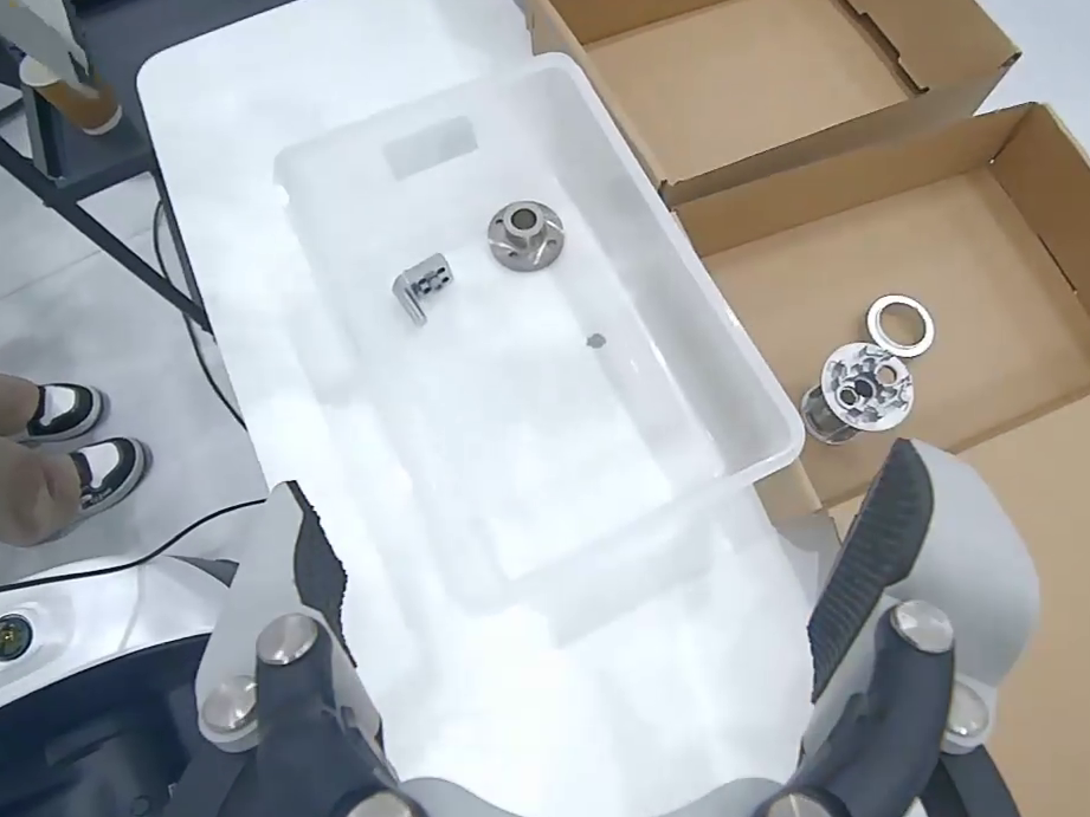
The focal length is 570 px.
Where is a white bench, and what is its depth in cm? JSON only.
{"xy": [212, 154], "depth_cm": 44.4}
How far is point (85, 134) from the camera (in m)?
0.795
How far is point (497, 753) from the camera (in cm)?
32.6
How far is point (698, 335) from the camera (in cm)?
34.8
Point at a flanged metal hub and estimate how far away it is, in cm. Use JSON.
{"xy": [523, 234], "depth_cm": 40.2}
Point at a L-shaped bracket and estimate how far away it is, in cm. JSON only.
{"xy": [420, 289], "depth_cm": 39.9}
